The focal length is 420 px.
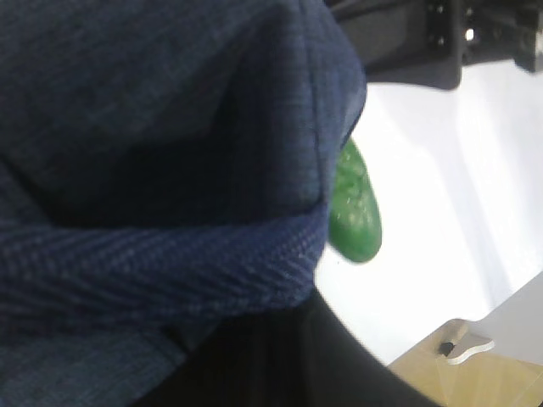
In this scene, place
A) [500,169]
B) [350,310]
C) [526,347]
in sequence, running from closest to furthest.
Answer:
[350,310] < [500,169] < [526,347]

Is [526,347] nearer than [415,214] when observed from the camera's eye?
No

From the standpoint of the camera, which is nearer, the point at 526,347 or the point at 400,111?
the point at 400,111

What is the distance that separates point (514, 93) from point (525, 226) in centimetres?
18.0

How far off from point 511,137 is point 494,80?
0.078m

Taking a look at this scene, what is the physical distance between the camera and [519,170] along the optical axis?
0.559 meters

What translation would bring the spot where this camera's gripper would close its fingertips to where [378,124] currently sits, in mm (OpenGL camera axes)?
(108, 103, -310)

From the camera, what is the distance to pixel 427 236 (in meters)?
0.451

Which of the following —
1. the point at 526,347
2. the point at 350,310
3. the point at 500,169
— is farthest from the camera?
the point at 526,347

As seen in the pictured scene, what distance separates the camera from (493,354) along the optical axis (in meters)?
1.684

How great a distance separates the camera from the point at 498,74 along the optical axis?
1.825 ft

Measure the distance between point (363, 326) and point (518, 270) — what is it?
0.882ft

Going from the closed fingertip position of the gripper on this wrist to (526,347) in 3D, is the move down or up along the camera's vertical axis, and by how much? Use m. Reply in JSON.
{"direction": "down", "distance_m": 0.525}

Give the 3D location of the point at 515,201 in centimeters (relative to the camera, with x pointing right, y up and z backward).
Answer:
(31.5, -1.5, -54.5)

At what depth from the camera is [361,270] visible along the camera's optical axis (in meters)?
0.398

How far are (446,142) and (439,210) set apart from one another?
82 mm

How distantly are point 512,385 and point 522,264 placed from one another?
1.541 meters

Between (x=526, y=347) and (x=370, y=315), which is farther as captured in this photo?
(x=526, y=347)

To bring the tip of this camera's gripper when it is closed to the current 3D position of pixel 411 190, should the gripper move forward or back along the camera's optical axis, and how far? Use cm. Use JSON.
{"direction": "forward", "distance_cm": 32.6}

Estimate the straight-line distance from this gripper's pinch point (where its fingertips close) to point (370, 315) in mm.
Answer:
305

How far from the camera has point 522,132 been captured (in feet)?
1.873

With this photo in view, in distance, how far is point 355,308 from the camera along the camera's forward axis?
389 mm

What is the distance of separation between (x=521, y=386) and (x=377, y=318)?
70.52 inches

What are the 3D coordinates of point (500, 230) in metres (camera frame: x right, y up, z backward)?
(0.283, -0.050, -0.522)

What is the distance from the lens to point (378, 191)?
42.0 centimetres

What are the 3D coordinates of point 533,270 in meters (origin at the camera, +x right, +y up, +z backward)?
(0.342, -0.106, -0.551)

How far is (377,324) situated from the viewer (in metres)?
0.402
